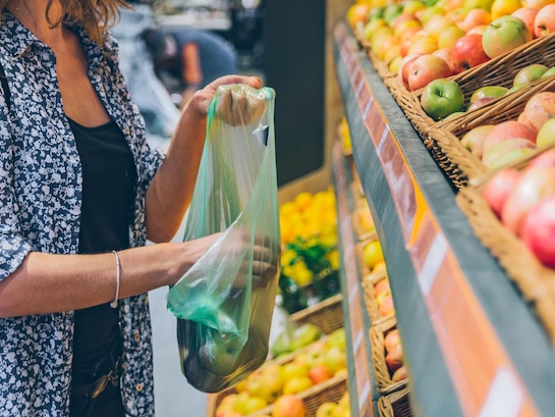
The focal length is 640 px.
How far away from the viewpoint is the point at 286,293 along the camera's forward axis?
9.53 ft

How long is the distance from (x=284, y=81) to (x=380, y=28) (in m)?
1.79

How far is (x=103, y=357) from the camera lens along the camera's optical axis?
4.80 ft

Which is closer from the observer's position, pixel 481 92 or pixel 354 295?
pixel 481 92

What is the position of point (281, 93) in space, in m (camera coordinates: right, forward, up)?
(0.03, 4.13, 0.75)

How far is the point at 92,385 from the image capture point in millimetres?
1435

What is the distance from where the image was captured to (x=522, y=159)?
0.77m

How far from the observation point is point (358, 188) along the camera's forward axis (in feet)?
8.92

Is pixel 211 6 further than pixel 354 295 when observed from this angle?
Yes

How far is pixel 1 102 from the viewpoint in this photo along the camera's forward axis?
1147 mm

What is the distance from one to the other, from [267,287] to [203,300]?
6.6 inches

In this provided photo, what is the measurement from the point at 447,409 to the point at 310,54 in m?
3.70

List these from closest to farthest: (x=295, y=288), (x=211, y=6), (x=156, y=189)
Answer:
(x=156, y=189)
(x=295, y=288)
(x=211, y=6)

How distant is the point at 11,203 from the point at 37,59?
1.08 feet

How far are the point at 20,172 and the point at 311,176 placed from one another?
9.61 feet

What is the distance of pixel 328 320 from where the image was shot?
2.74 m

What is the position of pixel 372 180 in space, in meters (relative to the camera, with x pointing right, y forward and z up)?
(0.16, 1.07, 0.05)

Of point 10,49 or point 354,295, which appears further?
point 354,295

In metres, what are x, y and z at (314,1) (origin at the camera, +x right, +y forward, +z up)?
(0.23, 4.00, 1.30)

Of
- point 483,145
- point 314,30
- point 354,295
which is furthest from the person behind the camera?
point 314,30

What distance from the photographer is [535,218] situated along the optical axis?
0.62 m

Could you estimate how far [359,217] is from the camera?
245 centimetres

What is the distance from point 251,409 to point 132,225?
3.02ft
